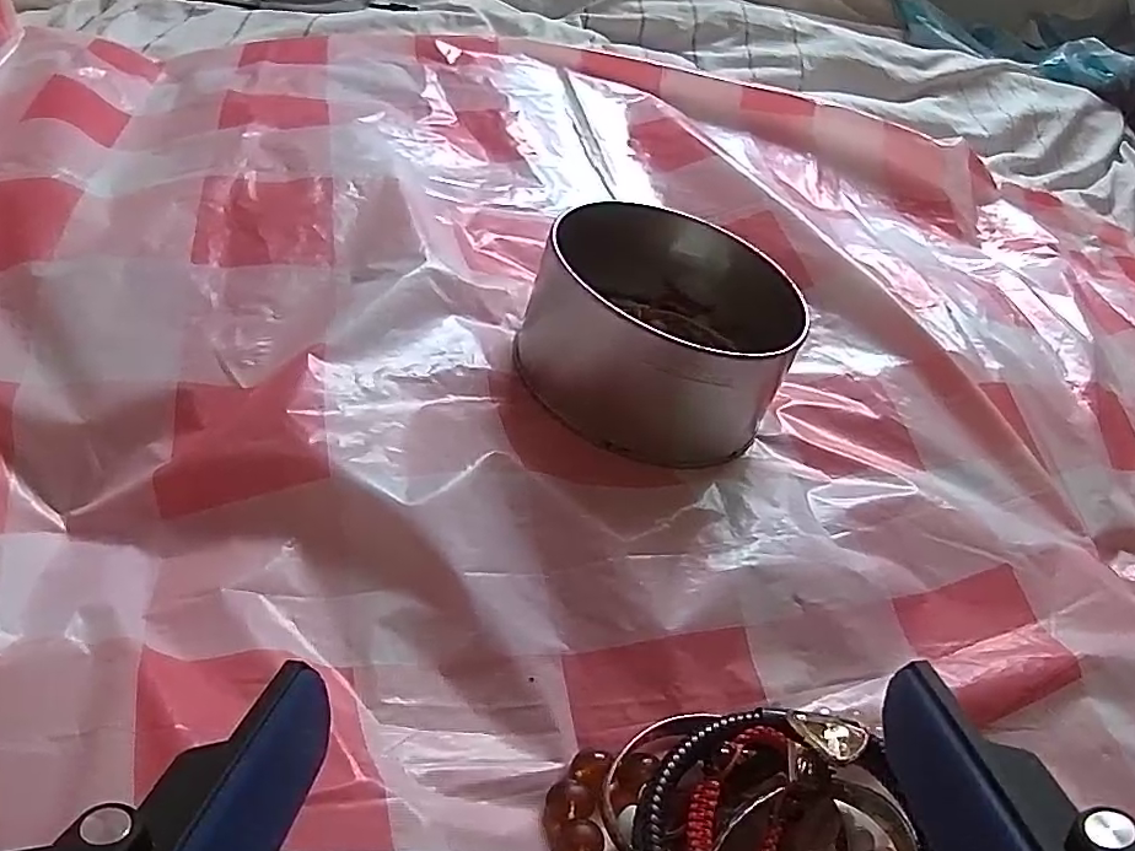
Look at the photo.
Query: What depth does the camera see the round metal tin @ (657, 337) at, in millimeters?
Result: Roughly 221 mm.
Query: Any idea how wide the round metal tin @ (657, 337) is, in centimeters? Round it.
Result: Just about 9 cm.
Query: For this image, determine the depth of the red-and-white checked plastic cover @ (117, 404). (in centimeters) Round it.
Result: About 20 cm.
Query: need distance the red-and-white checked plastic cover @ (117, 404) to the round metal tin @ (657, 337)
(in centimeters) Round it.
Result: Just about 17 cm.
